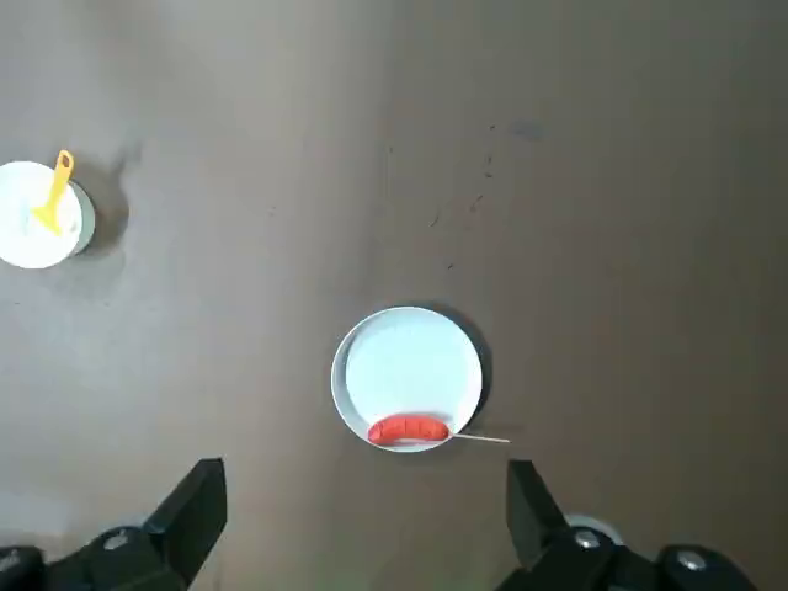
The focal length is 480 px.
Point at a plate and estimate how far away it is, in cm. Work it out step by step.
Position in the image: (406, 360)
Edges: (332, 382), (479, 362)
Span in the image = √((479 - 332)² + (382 - 362)²) = 148 px
Physical span ≈ 18.3 cm
Depth = focal length · physical span / span in the image = 480 · 18.3 / 148 = 59.4 cm
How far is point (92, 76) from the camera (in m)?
0.56
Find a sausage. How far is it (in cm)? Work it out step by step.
Position in the image: (395, 427)
Edges: (369, 432), (446, 425)
Span in the image = √((446 - 369)² + (432 - 425)²) = 77 px
Physical span ≈ 9.5 cm
Depth = focal length · physical span / span in the image = 480 · 9.5 / 77 = 59.2 cm
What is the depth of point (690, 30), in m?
0.55
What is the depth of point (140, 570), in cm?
8.3
